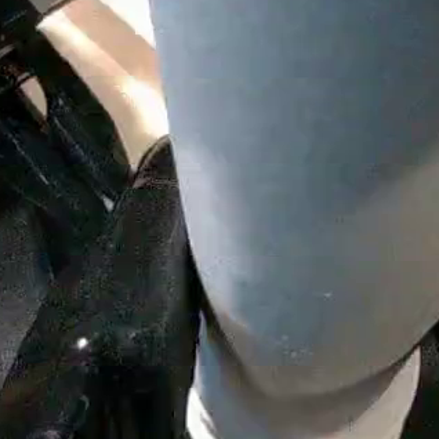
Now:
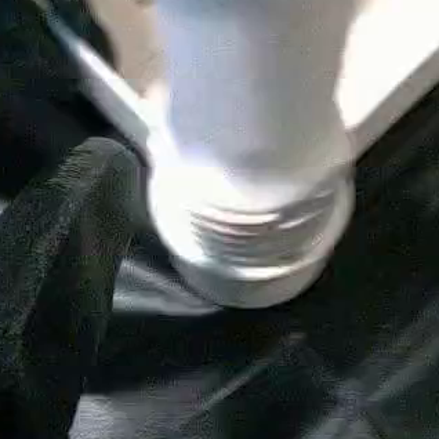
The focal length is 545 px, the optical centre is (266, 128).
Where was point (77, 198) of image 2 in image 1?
on the gripper
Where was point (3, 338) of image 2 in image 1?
on the gripper
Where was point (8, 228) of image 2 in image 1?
on the gripper
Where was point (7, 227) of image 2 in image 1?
on the gripper
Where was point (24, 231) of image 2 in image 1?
on the gripper
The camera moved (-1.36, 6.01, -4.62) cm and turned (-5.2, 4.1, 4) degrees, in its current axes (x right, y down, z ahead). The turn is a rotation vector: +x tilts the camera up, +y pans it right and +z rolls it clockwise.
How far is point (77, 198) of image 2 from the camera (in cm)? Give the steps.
In image 1: it moves with the camera, so can't triangulate
Estimated depth ≈ 7.7 cm
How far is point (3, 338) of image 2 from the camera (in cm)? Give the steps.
In image 1: it moves with the camera, so can't triangulate
Estimated depth ≈ 5.8 cm
